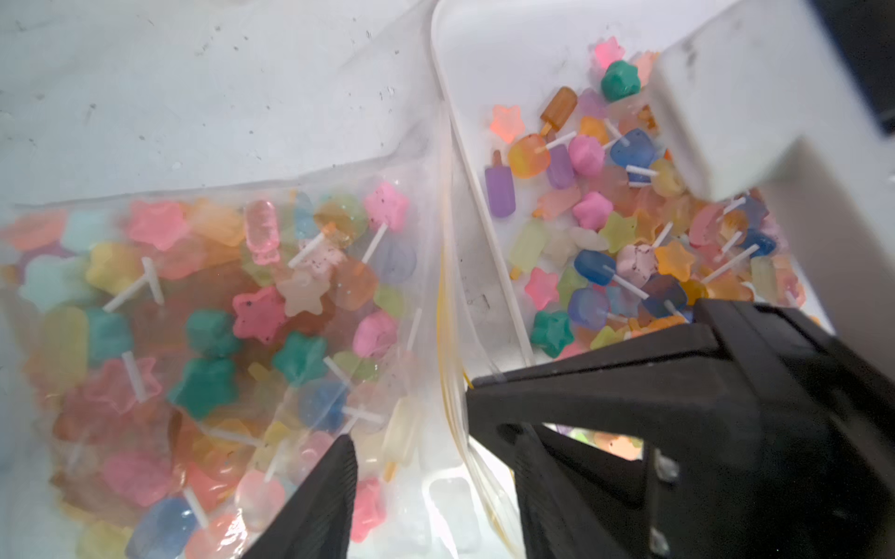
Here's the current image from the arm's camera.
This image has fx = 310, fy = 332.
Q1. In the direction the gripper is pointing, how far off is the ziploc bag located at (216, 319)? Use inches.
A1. 1.8

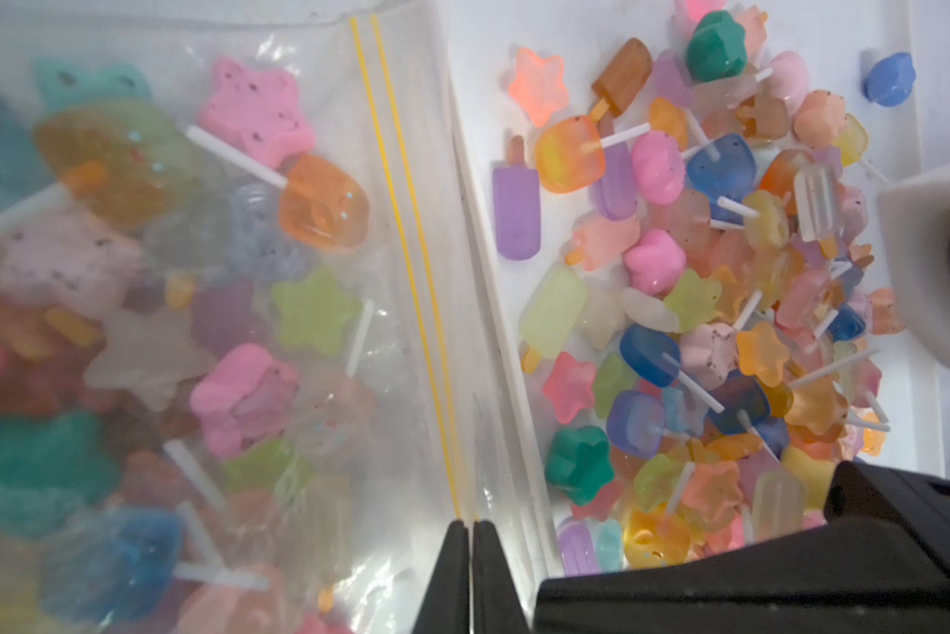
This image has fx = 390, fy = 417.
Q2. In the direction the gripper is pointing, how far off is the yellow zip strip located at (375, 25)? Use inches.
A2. 2.8

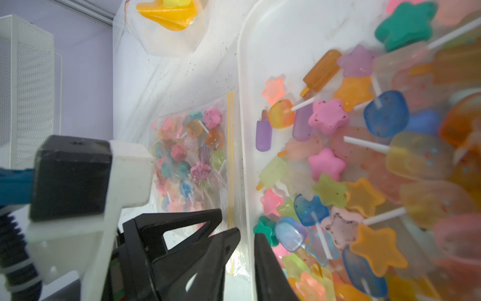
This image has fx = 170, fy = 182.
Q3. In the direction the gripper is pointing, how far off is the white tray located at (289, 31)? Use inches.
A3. 4.1

